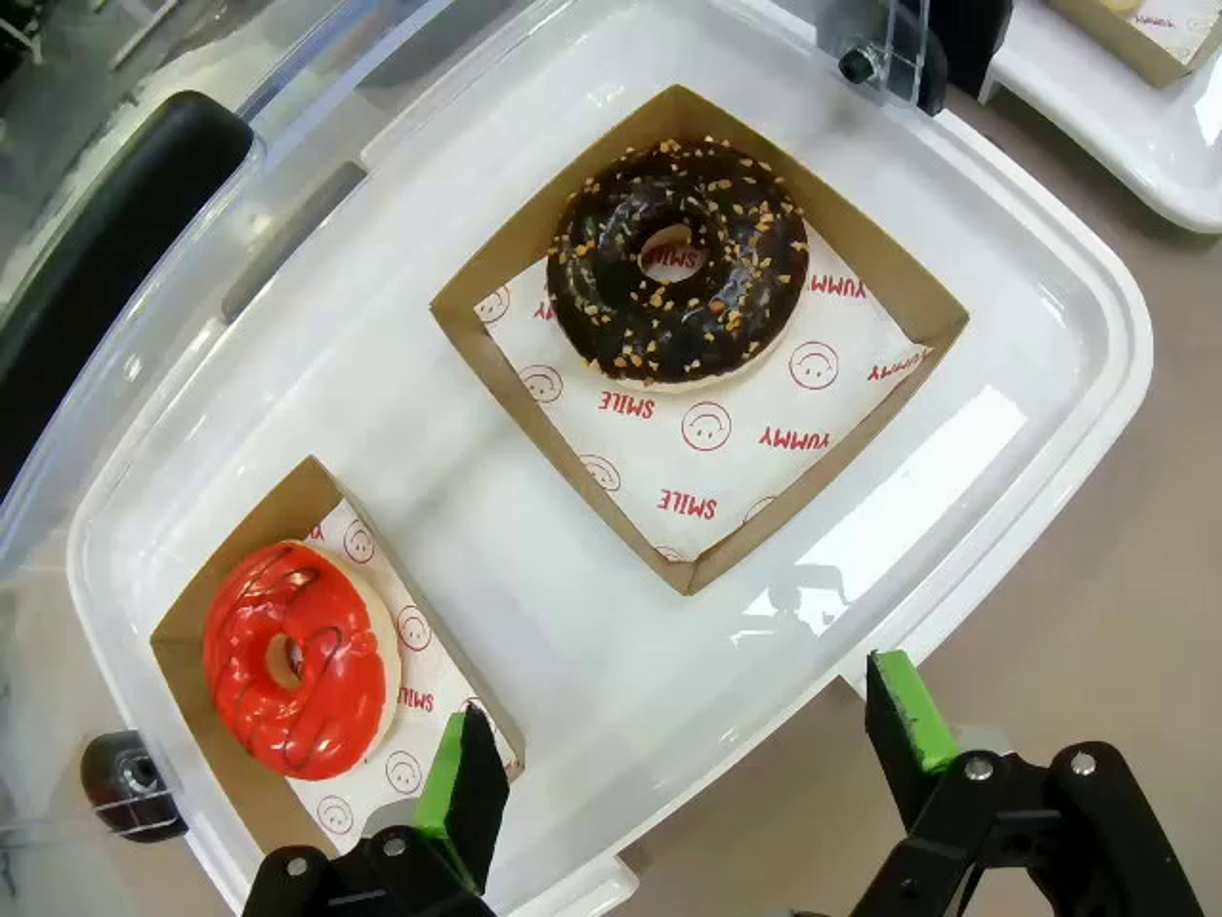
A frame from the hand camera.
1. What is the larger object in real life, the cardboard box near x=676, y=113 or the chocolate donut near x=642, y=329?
the cardboard box
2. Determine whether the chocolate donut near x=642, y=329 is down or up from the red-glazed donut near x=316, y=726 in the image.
up
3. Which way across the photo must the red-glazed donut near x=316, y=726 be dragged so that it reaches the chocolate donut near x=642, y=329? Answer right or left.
right
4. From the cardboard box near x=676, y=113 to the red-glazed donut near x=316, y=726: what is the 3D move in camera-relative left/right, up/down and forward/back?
left by 13.3 centimeters, down by 22.8 centimeters, back by 0.8 centimeters
